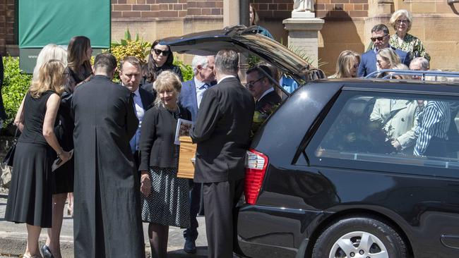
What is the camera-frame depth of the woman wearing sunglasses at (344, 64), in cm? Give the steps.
Opposite edges: (328, 77), (355, 77)
Physical size across the line of sight ≈ 27.9 cm
Size in the image = 355 - 328 = 27 px
Focal length ≈ 1740 px
Distance from the camera = focal length · physical size / size in the image = 1740 · 27.9 / 27 = 1798.0 cm
